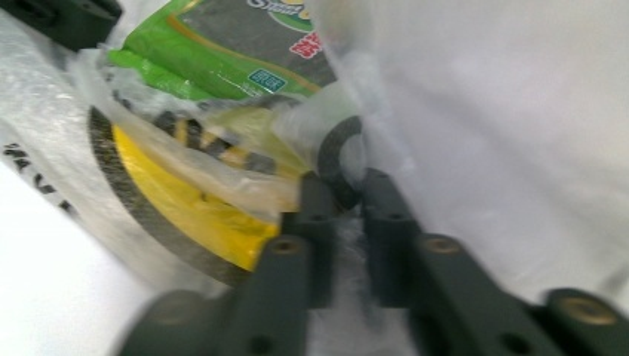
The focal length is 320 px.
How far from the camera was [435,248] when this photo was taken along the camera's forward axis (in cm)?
6.6

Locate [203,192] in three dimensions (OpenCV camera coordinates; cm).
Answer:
(-3.3, 0.4, 9.6)

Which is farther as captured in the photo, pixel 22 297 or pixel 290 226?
pixel 22 297

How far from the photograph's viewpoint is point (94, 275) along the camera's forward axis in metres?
0.098

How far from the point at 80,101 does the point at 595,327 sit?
14.7 centimetres

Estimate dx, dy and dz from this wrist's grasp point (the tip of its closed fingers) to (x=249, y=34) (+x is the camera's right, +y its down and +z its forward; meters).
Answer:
(-0.032, -0.059, 0.005)

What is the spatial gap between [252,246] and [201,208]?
20 mm

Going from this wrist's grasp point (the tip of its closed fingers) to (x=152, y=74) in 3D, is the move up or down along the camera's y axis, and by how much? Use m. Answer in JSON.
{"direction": "up", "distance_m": 0.042}

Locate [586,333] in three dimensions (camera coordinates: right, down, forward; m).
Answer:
(0.041, 0.023, 0.048)

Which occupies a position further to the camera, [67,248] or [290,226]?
[67,248]

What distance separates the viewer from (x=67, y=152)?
0.102 m

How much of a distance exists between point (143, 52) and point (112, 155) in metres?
0.039

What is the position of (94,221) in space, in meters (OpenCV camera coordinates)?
(-0.066, 0.013, 0.097)

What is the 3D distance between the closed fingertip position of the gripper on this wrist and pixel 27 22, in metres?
0.140

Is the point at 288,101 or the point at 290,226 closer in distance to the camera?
the point at 290,226

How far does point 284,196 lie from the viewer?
0.310 ft

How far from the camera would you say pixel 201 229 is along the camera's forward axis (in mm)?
92

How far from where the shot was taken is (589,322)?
50 millimetres

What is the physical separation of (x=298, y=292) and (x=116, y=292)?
66 millimetres

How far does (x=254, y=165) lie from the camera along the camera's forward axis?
98mm

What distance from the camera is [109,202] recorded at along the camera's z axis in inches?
3.78

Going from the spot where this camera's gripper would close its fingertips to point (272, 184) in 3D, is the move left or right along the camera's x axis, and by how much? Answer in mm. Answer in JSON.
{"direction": "left", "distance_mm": 21}

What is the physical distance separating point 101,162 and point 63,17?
72 mm

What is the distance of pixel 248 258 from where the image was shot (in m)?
0.089

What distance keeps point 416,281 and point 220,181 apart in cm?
6.1
